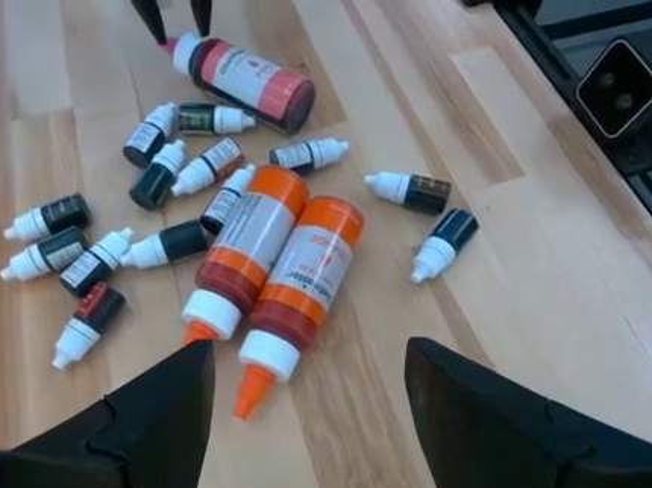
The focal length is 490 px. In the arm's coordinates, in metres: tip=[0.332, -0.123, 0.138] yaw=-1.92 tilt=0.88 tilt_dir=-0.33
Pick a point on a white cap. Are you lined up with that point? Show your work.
White cap: pixel (267, 350)
Spot straight below the gripper: (299, 470)
Error right in the image ≈ -0.015 m
Error up in the image ≈ 0.047 m
Image right, in the arm's axes = (cos(yaw), sin(yaw)) = (cos(-1.92), sin(-1.92)) = (-0.342, -0.940)
Image up, in the arm's axes = (-sin(yaw), cos(yaw)) = (0.940, -0.342)
Move = error right × image right + error up × image up = -0.015 × (-0.342, -0.940) + 0.047 × (0.940, -0.342) = (0.049, -0.002) m
Goal = tip + move = (0.332, -0.123) + (0.049, -0.002) = (0.381, -0.125) m
Distance to move = √(0.049² + (-0.002)²) = 0.049 m
Lined up (within 0.02 m)? 0.049 ≥ 0.02, so no
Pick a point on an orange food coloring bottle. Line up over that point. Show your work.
Orange food coloring bottle: pixel (293, 303)
Spot straight below the gripper: (299, 470)
Error right in the image ≈ -0.003 m
Error up in the image ≈ 0.068 m
Image right, in the arm's axes = (cos(yaw), sin(yaw)) = (cos(-1.92), sin(-1.92)) = (-0.342, -0.940)
Image up, in the arm's axes = (-sin(yaw), cos(yaw)) = (0.940, -0.342)
Move = error right × image right + error up × image up = -0.003 × (-0.342, -0.940) + 0.068 × (0.940, -0.342) = (0.065, -0.020) m
Goal = tip + move = (0.332, -0.123) + (0.065, -0.020) = (0.397, -0.143) m
Distance to move = √(0.065² + (-0.020)²) = 0.068 m
Lined up before moving (within 0.02 m)? 0.068 ≥ 0.02, so no
